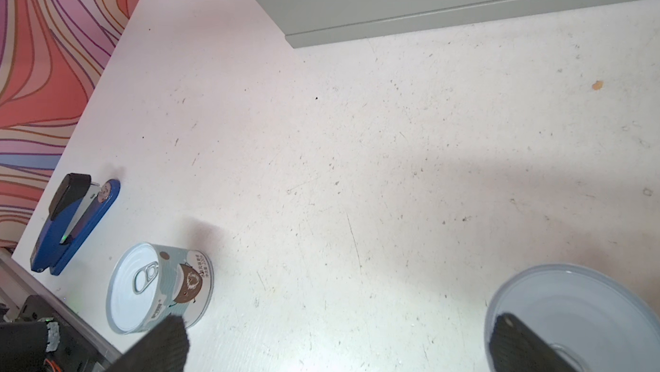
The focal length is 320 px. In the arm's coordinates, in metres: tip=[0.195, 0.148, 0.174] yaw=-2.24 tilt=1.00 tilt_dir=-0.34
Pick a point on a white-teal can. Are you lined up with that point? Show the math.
White-teal can: at (161, 282)
Going straight down, the gripper lands at: (439, 321)
Gap right in the image ≈ -0.227 m
Gap up in the image ≈ 0.031 m
Image right, in the arm's axes = (cos(yaw), sin(yaw)) = (cos(-2.24), sin(-2.24)) = (-0.620, -0.784)
Image up, in the arm's axes = (-sin(yaw), cos(yaw)) = (0.784, -0.620)
Move = gap right × image right + gap up × image up = -0.227 × (-0.620, -0.784) + 0.031 × (0.784, -0.620) = (0.165, 0.159) m
Goal = tip + move = (0.195, 0.148) + (0.165, 0.159) = (0.360, 0.307) m
Distance to move = √(0.165² + 0.159²) = 0.229 m
Lined up (within 0.02 m)? 0.229 ≥ 0.02, so no
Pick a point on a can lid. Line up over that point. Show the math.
Can lid: at (589, 318)
Going straight down, the gripper lands at: (439, 321)
Gap right in the image ≈ 0.080 m
Gap up in the image ≈ 0.002 m
Image right, in the arm's axes = (cos(yaw), sin(yaw)) = (cos(-2.24), sin(-2.24)) = (-0.620, -0.784)
Image up, in the arm's axes = (-sin(yaw), cos(yaw)) = (0.784, -0.620)
Move = gap right × image right + gap up × image up = 0.080 × (-0.620, -0.784) + 0.002 × (0.784, -0.620) = (-0.048, -0.064) m
Goal = tip + move = (0.195, 0.148) + (-0.048, -0.064) = (0.147, 0.084) m
Distance to move = √((-0.048)² + (-0.064)²) = 0.080 m
Lined up to begin with (within 0.02 m)? 0.080 ≥ 0.02, so no
